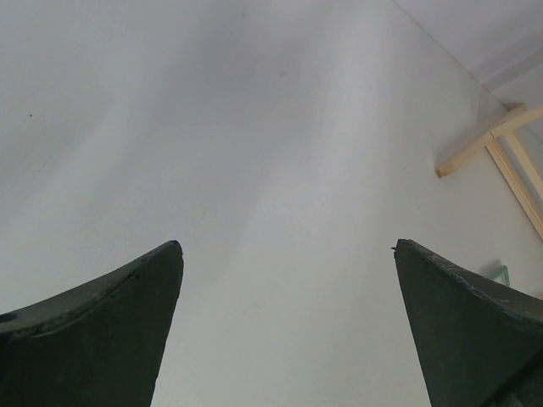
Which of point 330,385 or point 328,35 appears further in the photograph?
point 328,35

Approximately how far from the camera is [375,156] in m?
0.397

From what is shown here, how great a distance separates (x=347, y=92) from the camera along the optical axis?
16.04 inches

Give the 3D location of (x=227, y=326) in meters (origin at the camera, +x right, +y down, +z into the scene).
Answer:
(-0.032, 0.090, 0.268)

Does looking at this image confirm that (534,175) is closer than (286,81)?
No

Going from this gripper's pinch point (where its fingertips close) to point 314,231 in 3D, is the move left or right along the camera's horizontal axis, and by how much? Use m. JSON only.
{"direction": "right", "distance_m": 0.032}

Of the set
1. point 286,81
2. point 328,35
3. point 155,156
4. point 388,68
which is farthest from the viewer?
point 388,68

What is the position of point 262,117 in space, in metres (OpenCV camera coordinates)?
(-0.008, -0.080, 0.341)

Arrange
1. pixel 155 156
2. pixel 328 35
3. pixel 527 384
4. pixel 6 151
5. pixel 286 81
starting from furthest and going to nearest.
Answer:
pixel 328 35, pixel 286 81, pixel 155 156, pixel 6 151, pixel 527 384

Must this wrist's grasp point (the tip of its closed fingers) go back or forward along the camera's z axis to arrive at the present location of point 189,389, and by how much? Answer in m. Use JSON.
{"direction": "forward", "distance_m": 0.095}

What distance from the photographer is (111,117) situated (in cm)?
27.7

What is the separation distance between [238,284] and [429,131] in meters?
0.328

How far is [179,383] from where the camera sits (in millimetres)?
243

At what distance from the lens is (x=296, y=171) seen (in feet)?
1.115

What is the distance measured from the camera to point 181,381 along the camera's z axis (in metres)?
0.244

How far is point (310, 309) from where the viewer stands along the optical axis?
304 mm

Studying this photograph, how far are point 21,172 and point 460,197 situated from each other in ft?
1.476

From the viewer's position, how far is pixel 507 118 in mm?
544

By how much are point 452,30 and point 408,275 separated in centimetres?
52.2

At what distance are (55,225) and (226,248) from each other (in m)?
0.115

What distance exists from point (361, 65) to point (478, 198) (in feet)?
0.761

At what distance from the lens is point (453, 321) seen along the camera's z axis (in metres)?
0.094

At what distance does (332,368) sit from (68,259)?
0.213 metres

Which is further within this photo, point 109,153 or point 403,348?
point 403,348

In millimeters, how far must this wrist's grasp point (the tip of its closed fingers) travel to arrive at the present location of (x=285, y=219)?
170

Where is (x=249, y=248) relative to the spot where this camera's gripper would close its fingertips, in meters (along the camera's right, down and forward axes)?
(-0.025, 0.018, 0.146)

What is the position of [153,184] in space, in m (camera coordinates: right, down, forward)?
(-0.087, -0.014, 0.276)
